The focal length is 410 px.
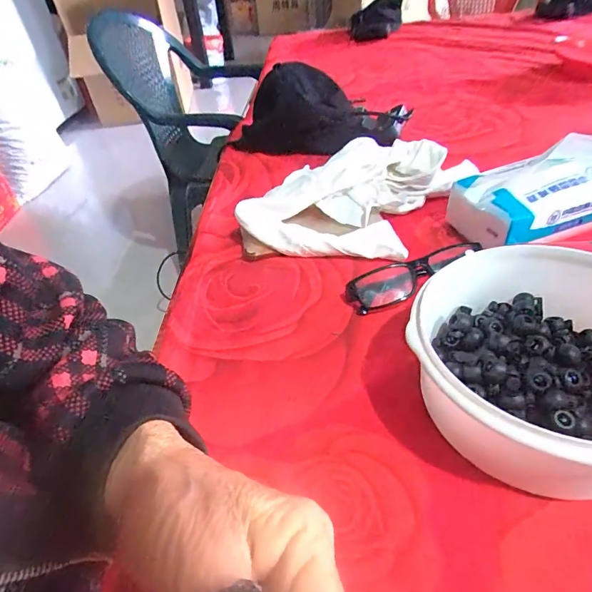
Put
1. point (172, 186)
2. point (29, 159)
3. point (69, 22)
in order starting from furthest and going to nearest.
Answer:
point (69, 22) > point (29, 159) > point (172, 186)

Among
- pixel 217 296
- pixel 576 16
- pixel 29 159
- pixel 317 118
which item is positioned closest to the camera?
pixel 217 296

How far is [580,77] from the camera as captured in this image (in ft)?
2.710

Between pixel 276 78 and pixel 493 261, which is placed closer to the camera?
pixel 493 261

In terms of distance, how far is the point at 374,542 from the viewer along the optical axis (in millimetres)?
238

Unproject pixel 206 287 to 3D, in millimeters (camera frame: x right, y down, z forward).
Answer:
(-91, -9, 420)

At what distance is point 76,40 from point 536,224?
228.7 cm

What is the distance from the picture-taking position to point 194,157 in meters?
1.043

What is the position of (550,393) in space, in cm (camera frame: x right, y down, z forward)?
(16.3, 6.2, 26.2)

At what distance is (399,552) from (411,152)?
414 millimetres

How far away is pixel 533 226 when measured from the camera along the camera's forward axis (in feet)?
1.281

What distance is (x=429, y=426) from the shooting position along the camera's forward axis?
0.935 feet

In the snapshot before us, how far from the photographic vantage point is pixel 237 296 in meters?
0.404

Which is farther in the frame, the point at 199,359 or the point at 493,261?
the point at 199,359

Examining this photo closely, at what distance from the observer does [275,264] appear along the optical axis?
0.448m

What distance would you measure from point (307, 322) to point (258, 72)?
1.051 m

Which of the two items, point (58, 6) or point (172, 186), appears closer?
point (172, 186)

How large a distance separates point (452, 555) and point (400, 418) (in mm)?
88

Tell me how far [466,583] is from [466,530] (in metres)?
0.027

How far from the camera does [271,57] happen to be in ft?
4.553

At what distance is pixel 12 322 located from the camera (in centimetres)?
22.4

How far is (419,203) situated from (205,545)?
1.454 ft

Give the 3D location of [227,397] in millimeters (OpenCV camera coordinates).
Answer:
(-55, 83, 334)
